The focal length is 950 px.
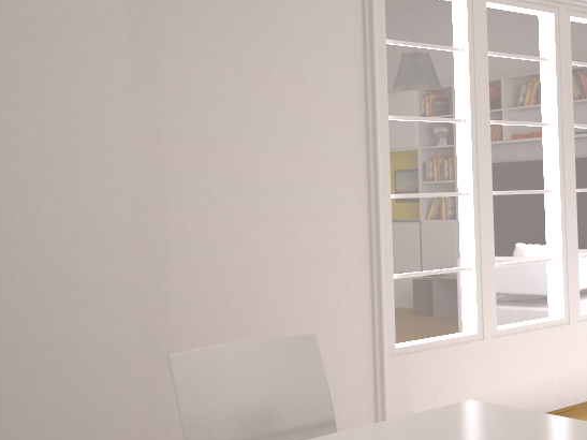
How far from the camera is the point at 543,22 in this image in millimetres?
5681

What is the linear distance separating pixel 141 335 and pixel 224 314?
1.36 feet

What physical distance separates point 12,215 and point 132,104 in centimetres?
75

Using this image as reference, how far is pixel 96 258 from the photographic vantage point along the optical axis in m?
3.57

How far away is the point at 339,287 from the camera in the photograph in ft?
15.0

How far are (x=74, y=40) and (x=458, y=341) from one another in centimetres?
268

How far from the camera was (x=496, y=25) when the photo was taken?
540 cm

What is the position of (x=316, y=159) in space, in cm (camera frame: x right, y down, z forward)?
(11, -29, 449)

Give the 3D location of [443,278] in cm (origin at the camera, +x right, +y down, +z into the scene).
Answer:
(81, 31, 511)

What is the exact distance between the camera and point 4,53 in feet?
11.0

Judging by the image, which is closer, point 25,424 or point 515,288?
point 25,424

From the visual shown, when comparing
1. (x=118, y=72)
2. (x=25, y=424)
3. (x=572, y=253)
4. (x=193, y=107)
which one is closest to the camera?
(x=25, y=424)

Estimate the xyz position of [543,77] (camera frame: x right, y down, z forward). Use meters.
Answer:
(1.51, -0.86, 5.68)

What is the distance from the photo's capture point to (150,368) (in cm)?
393

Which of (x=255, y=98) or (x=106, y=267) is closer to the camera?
(x=106, y=267)

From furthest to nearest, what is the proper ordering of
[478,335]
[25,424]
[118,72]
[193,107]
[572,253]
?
[572,253]
[478,335]
[193,107]
[118,72]
[25,424]

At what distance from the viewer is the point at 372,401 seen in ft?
15.5

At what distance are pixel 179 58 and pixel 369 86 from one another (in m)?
1.09

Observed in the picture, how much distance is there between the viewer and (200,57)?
4.08 metres

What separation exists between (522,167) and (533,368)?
1169mm

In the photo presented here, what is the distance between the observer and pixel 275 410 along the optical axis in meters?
2.53

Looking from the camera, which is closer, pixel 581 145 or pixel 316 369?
pixel 316 369

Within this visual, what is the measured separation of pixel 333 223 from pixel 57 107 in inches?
61.5
